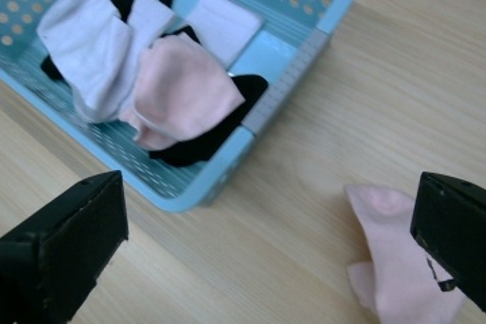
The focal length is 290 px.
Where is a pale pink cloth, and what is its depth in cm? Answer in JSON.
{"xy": [186, 95], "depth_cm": 23.8}
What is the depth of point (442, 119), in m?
0.24
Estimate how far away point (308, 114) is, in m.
0.26
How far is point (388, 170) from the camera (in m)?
0.23
